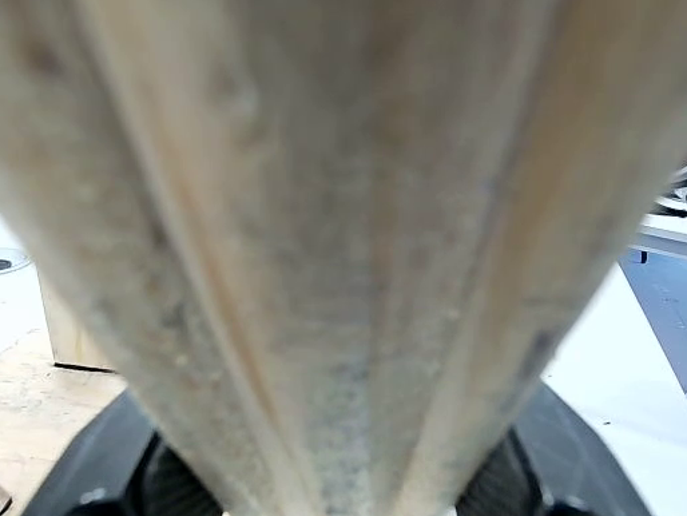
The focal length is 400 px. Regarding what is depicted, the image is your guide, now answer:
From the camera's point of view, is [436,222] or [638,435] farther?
[638,435]

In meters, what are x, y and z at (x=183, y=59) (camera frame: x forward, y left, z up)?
(0.032, 0.012, 0.015)

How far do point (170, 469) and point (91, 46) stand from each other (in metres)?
0.054

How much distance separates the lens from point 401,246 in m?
0.039

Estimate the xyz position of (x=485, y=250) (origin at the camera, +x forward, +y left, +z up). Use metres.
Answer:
(0.040, -0.014, 0.001)

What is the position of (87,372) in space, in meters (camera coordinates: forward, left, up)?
(0.241, 0.154, -0.069)

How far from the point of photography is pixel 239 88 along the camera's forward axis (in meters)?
0.032

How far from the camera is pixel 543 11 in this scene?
0.032 m

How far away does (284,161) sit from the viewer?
0.034 meters

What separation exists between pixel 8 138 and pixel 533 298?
50 mm

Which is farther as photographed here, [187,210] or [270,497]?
[270,497]

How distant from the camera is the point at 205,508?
65mm

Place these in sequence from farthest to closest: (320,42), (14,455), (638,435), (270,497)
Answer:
(638,435) > (14,455) > (270,497) > (320,42)

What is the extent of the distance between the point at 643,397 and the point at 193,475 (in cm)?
34.6

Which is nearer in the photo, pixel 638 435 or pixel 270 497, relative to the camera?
pixel 270 497

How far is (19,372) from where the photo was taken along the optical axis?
236 millimetres

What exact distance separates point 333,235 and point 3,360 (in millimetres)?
298

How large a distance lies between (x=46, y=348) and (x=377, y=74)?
0.305 m

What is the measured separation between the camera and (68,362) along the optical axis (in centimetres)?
24.1

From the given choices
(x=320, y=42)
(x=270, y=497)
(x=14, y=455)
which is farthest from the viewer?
(x=14, y=455)

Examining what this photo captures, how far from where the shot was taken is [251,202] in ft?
0.118

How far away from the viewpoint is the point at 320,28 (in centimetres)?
3.1

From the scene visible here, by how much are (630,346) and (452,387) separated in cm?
39.9
